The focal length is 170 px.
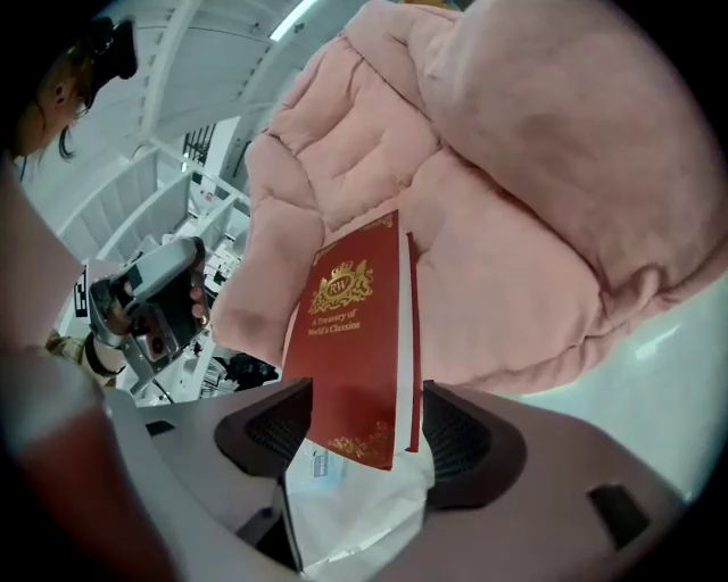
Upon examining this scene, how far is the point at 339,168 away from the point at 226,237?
63.75 inches

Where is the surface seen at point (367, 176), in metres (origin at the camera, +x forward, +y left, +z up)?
(0.372, -0.008, 0.291)

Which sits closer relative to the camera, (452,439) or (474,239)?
(452,439)

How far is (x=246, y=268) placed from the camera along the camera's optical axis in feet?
1.032

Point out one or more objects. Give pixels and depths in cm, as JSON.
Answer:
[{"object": "book", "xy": [352, 330], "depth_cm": 16.3}]

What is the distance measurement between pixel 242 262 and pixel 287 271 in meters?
0.107

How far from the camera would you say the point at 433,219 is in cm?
21.5

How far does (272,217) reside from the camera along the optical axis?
15.37 inches

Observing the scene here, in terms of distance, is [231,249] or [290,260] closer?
[290,260]

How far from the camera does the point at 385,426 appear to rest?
10.1cm

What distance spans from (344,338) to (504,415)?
14.0 centimetres

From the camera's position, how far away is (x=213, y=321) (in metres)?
0.271

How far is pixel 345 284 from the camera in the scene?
20.5cm

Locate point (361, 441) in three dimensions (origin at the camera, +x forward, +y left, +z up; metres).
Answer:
(0.104, 0.002, -0.108)

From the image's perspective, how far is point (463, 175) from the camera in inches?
6.78

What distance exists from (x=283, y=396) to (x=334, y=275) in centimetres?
18.0

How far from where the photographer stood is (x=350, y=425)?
0.115 metres

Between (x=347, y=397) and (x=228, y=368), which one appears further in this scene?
(x=228, y=368)
